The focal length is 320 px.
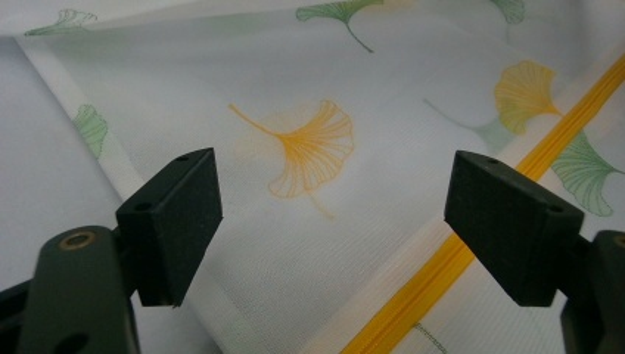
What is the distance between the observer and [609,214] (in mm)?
141

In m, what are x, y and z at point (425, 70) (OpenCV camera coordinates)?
(0.062, -0.059, 0.176)

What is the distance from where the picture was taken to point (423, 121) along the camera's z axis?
0.522 feet

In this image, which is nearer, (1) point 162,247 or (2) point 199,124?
(1) point 162,247

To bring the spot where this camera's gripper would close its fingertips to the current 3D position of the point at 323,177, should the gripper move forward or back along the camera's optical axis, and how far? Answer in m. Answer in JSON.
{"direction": "forward", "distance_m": 0.032}

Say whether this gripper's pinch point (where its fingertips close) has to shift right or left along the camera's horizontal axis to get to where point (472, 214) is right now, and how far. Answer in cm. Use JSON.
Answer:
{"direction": "right", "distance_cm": 3.7}

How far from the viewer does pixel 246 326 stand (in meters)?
0.11

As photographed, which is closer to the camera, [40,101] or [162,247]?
[162,247]

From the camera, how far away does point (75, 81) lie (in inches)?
5.97

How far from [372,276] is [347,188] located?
0.125ft

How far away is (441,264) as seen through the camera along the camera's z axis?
12.4 cm

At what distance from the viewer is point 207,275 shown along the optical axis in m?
0.12

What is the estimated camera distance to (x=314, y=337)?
10.9cm

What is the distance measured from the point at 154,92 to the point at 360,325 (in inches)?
5.43

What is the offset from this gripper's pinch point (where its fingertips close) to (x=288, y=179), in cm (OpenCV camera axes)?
(-1.5, 0.5, 3.0)

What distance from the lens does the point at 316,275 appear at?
11.9cm

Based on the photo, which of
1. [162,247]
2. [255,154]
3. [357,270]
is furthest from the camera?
[255,154]

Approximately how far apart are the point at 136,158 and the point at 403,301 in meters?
0.12

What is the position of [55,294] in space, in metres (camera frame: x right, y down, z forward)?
(-0.041, 0.019, 0.051)

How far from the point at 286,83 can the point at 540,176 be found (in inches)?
5.10

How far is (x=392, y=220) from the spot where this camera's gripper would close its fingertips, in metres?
0.04

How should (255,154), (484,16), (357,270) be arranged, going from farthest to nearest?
(484,16)
(255,154)
(357,270)

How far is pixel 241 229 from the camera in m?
0.12

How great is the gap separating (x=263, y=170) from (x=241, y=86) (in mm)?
50

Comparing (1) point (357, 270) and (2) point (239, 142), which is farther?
(2) point (239, 142)

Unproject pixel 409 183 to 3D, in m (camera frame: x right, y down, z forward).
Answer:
(0.043, 0.003, 0.141)

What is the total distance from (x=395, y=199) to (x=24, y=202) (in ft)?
0.48
